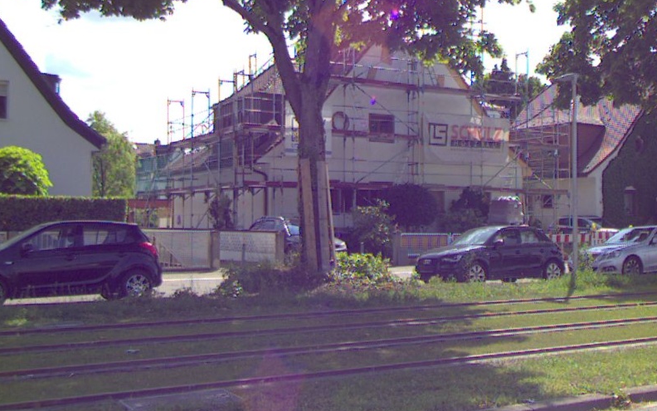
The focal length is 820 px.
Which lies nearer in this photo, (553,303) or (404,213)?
(553,303)

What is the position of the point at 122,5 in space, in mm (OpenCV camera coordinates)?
(-3585, -3356, 14255)

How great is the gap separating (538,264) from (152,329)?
12.0m

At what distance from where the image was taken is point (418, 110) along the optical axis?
114ft

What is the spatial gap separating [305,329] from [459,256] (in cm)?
847

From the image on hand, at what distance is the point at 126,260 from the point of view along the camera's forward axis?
15217 mm

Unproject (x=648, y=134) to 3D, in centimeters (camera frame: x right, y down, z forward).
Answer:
(1639, -346, 4142)

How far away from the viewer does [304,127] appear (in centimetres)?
1650

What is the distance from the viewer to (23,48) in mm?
26556

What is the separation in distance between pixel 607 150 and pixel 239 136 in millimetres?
20272

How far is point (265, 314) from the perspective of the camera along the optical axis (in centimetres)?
1198

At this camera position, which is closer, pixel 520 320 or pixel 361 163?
pixel 520 320

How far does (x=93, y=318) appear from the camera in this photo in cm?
1144

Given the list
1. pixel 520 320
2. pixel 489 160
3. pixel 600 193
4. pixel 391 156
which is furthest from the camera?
pixel 600 193

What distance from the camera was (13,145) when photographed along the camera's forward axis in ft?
75.0

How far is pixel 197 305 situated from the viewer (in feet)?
41.1

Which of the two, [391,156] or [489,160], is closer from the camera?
[391,156]

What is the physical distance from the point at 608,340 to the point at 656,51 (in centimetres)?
2099

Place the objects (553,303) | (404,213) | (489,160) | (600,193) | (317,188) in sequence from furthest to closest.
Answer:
(600,193), (489,160), (404,213), (317,188), (553,303)

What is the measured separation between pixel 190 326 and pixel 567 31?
21898 millimetres

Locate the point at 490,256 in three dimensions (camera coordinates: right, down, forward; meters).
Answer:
(3.78, 1.12, 18.97)

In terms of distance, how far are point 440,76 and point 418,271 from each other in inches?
702

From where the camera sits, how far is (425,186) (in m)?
32.2
